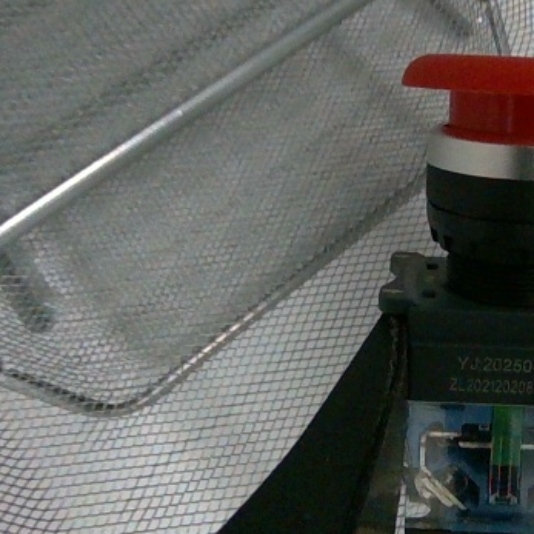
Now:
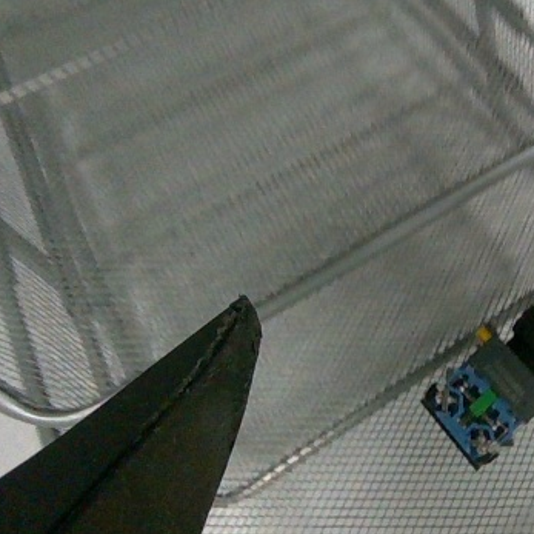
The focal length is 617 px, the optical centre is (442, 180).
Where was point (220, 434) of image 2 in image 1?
on the gripper
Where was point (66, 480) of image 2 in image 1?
on the gripper
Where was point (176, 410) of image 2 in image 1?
on the gripper
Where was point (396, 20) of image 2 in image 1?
out of view
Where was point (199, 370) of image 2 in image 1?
on the gripper
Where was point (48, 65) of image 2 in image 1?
out of view
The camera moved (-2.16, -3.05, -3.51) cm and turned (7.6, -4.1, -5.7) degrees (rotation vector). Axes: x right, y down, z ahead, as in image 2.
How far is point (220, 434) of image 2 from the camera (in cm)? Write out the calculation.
Match in image 1: it moves with the camera, so can't triangulate
Estimated depth ≈ 8.8 cm
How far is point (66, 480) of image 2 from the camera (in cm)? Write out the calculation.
Match in image 1: it moves with the camera, so can't triangulate
Estimated depth ≈ 6.3 cm
